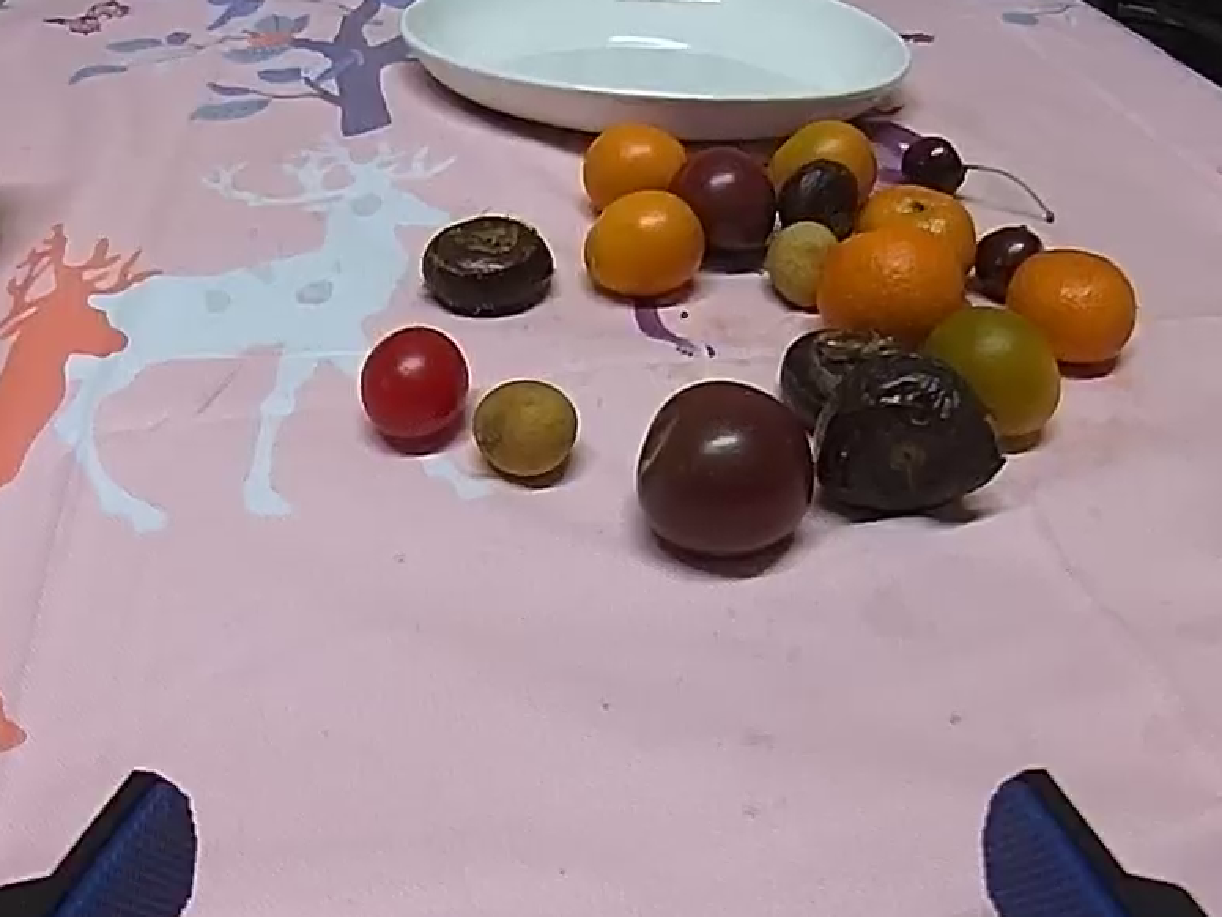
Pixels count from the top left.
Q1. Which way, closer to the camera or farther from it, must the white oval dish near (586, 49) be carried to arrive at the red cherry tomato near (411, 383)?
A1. closer

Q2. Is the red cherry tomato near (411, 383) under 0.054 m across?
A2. Yes

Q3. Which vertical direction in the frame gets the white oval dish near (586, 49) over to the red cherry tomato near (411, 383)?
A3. down

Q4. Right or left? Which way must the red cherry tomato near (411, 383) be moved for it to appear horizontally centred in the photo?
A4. right

